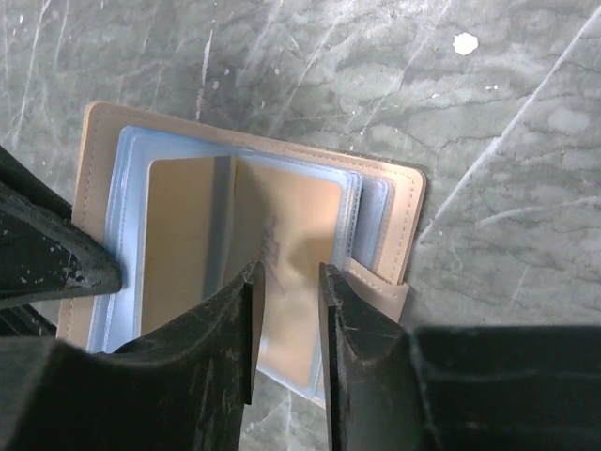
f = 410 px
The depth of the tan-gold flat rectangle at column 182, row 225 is 16 centimeters.
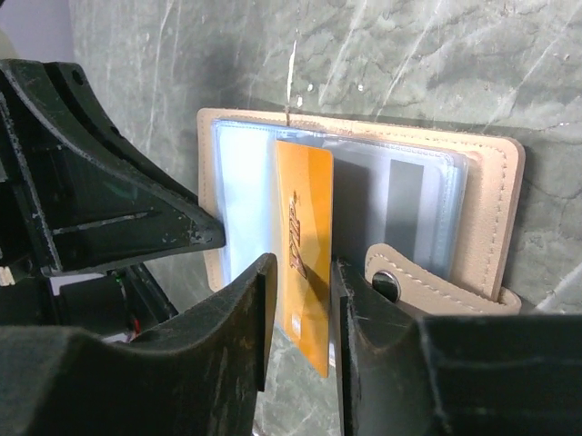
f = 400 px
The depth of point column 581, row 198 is 9 centimeters.
